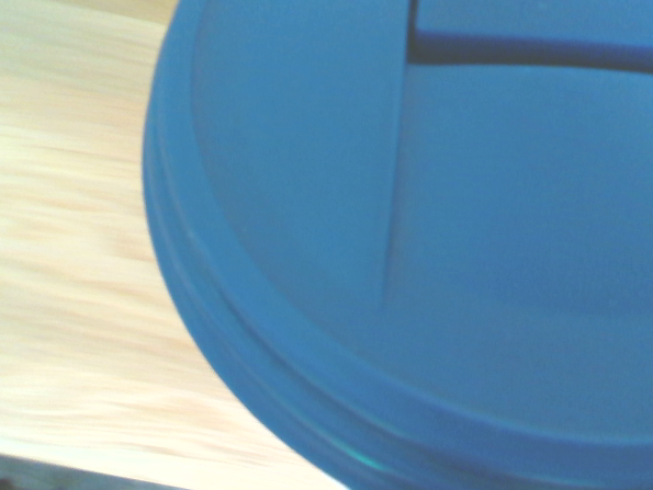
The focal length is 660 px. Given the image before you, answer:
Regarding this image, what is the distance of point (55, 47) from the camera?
389mm

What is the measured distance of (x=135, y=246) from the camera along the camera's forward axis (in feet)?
1.225

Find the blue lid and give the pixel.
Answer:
(430, 250)

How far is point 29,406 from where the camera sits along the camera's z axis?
13.89 inches

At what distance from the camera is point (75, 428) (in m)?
0.353

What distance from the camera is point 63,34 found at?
1.281 feet

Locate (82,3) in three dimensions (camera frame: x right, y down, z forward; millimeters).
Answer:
(-144, -143, 395)

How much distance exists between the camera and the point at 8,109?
14.95 inches

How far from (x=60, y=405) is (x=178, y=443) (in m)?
0.065

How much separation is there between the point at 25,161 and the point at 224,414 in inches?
7.11

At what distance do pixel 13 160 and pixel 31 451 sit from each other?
0.159 m

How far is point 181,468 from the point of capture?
1.166ft

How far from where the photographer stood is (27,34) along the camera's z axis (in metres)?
0.388

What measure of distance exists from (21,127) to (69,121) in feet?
0.087

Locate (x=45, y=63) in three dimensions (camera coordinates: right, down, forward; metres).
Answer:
(-0.163, -0.106, 0.386)
